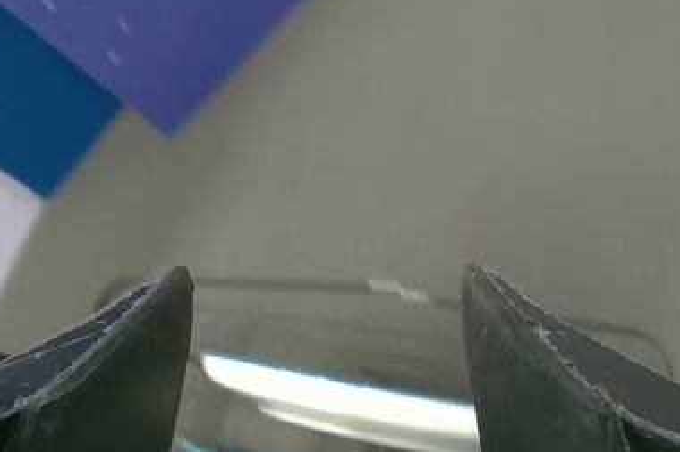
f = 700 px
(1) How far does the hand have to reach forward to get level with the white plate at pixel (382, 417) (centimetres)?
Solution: 3.1 centimetres
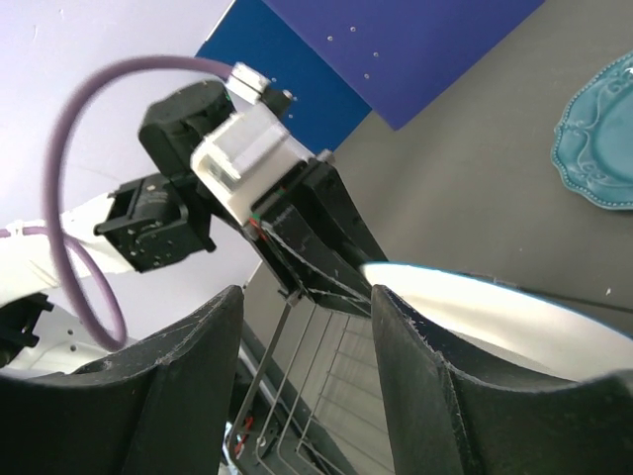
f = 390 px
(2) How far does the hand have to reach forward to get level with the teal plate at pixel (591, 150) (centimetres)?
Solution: 24.8 centimetres
